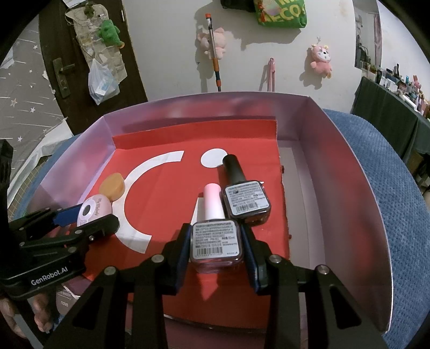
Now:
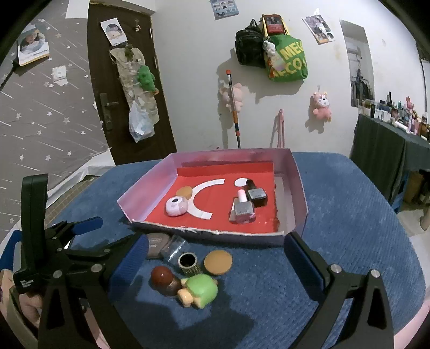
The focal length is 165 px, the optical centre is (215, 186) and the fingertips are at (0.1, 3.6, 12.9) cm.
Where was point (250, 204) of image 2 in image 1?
[230, 230]
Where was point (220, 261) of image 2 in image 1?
out of view
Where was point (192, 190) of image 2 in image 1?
[124, 178]
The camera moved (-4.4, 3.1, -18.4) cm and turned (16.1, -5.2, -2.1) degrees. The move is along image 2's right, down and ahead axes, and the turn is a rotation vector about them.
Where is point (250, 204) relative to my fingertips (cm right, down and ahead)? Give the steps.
Match in image 1: (230, 230)
Lens distortion: small
Corrected for the turn = (230, 230) rotated by (-16.1, 5.2, 2.1) degrees = (246, 287)
Shift in y = 287 − 204 = 83 px
Pixels from centre = 287 − 186 = 101 px
Depth = (focal length × move down − pixels from centre × move ahead) / shift = (165 × 3.1 − 101 × (-18.4)) / 83 = (511.5 − (-1858.4)) / 83 = 2369.9 / 83 = 28.6 cm
Right of the camera ≈ 6.1 cm
Down from the camera ≈ 3.3 cm
From the fingertips = (right, down, depth) − fingertips = (6.1, 3.3, 28.6) − (0.1, 3.6, 12.9) = (6.0, -0.3, 15.7) cm
Between the fingers? no
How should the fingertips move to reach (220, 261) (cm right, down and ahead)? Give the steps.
Match in image 1: out of view, so can't triangulate
Depth ≈ 20.2 cm
Right of the camera ≈ 0.7 cm
Down from the camera ≈ 9.9 cm
From the fingertips = (right, down, depth) − fingertips = (0.7, 9.9, 20.2) − (0.1, 3.6, 12.9) = (0.6, 6.3, 7.3) cm
Between the fingers? no
